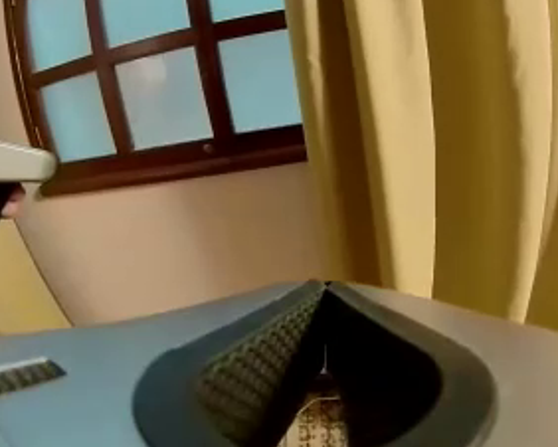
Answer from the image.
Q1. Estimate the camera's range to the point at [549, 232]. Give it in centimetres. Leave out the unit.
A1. 59.5

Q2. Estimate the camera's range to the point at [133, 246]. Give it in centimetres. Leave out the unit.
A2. 86.0

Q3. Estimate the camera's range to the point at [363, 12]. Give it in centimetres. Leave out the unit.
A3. 34.3

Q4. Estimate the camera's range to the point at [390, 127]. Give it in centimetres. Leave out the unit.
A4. 42.8

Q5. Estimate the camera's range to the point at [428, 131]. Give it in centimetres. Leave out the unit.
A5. 46.1

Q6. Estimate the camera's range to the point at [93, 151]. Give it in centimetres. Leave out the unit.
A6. 75.0

